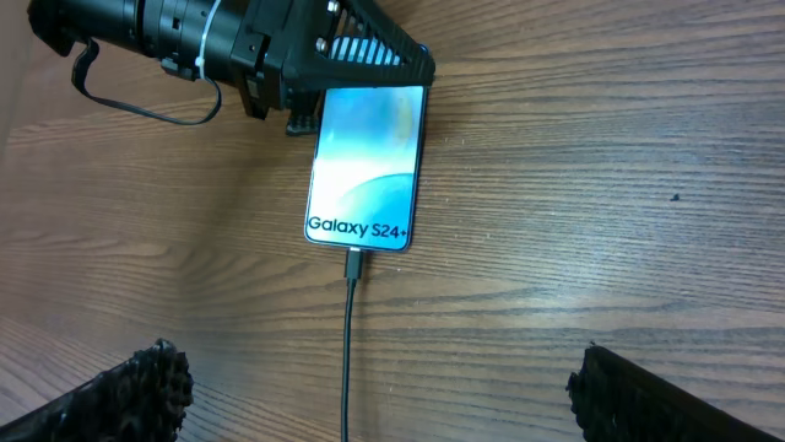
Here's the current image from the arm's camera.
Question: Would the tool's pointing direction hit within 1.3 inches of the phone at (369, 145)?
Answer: Yes.

